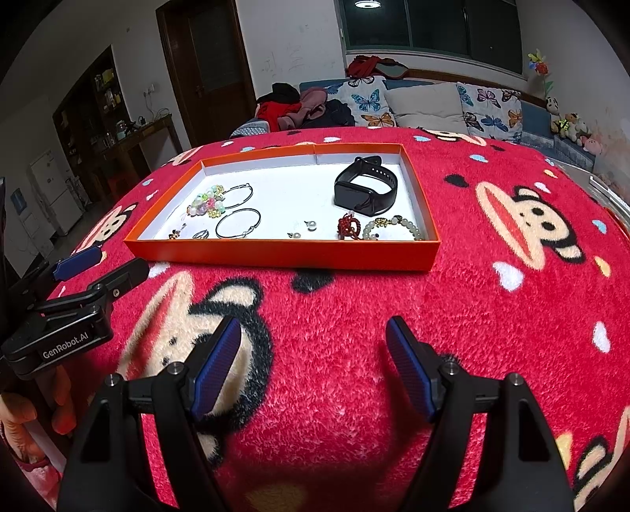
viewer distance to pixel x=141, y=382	61 millimeters.
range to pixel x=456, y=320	137 millimeters.
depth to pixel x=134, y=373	127 millimeters.
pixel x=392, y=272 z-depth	174 millimeters.
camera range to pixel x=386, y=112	1424 millimeters.
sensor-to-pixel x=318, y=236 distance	207 millimeters.
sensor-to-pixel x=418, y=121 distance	1350 millimeters.
